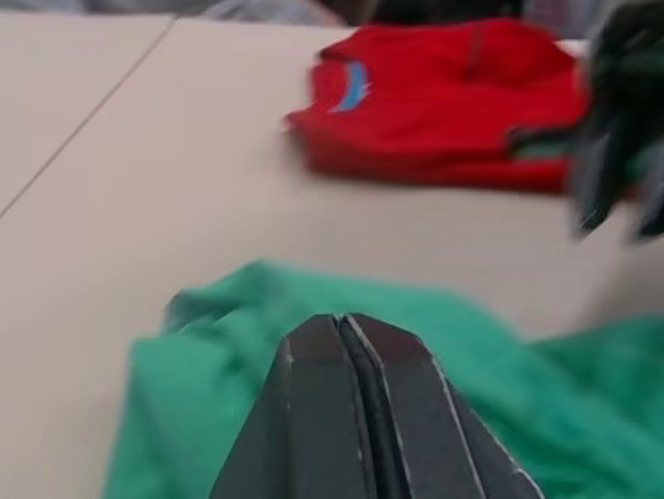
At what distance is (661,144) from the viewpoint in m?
0.28

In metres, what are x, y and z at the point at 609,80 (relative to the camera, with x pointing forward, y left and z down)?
(0.282, -0.106, -0.065)

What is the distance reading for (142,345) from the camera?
22.8 cm

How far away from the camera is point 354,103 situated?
0.53 meters

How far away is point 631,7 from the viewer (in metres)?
0.27

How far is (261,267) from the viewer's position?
26.1cm

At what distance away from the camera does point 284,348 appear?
0.08m

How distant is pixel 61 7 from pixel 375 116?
553 millimetres

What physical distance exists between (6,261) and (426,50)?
0.38 metres

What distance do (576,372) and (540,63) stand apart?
36.9 cm

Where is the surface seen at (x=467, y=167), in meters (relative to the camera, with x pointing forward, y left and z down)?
(0.438, -0.081, -0.049)

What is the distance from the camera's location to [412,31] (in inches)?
24.39

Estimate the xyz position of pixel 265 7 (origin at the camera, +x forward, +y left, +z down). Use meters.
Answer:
(1.006, 0.097, -0.345)

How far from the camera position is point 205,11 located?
953 mm

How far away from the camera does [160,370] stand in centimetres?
21.6

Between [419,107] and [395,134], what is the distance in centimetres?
4.9
